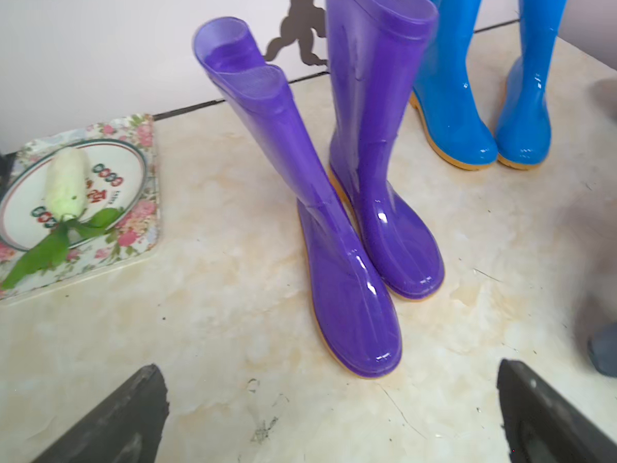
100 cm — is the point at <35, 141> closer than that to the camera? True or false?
True
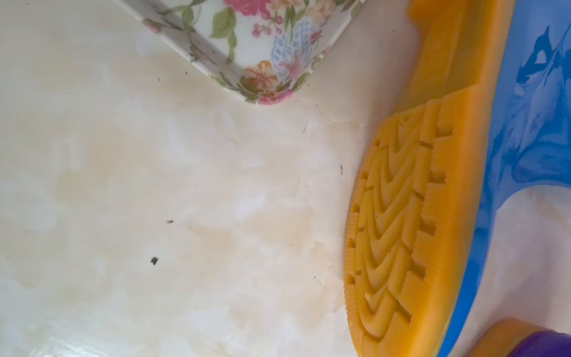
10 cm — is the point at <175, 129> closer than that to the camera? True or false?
False
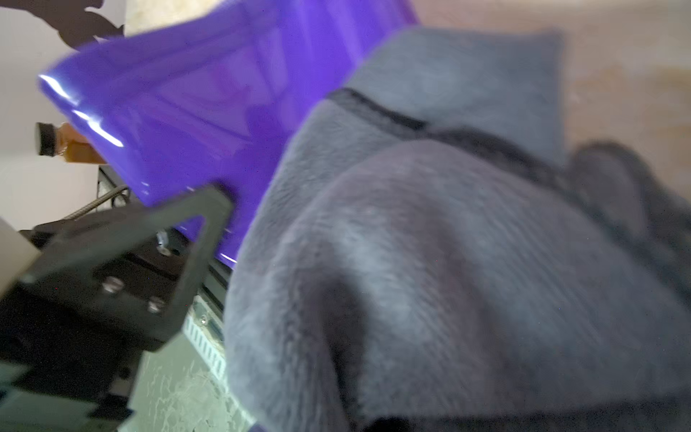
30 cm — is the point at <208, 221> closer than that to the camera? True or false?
True
